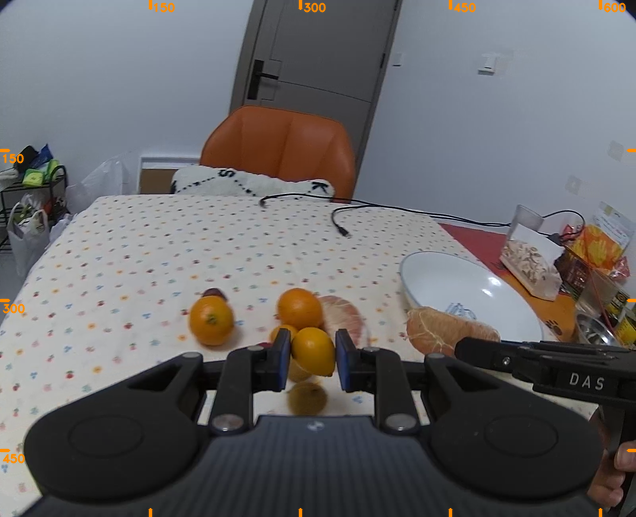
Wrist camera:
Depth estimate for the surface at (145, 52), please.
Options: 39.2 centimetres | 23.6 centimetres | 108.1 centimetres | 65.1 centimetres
108.1 centimetres

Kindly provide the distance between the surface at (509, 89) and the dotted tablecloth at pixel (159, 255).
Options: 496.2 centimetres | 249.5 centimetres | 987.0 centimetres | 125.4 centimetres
125.4 centimetres

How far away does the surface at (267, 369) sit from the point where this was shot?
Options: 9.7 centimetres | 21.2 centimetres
9.7 centimetres

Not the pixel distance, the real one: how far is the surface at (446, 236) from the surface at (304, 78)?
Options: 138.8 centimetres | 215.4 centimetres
138.8 centimetres

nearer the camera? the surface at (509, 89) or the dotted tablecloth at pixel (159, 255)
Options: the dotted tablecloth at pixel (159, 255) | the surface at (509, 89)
the dotted tablecloth at pixel (159, 255)

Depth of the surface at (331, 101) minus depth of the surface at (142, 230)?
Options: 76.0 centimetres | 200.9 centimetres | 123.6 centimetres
123.6 centimetres

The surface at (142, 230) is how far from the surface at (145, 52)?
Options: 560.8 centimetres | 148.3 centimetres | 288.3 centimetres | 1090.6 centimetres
148.3 centimetres

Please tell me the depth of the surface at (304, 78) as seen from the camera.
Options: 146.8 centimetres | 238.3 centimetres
146.8 centimetres

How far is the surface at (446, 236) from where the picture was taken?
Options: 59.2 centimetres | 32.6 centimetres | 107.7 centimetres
59.2 centimetres

